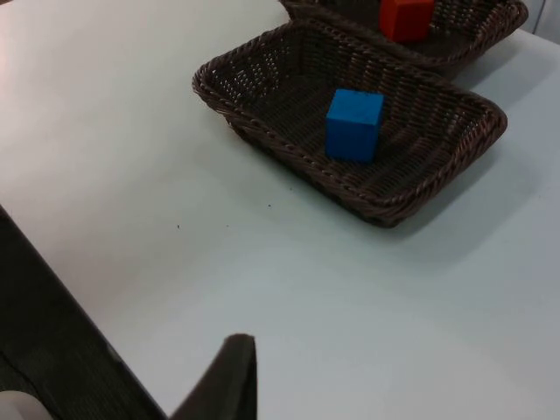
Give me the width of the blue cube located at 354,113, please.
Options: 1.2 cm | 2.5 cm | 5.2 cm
5.2 cm
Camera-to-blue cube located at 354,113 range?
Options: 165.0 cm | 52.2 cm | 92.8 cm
52.2 cm
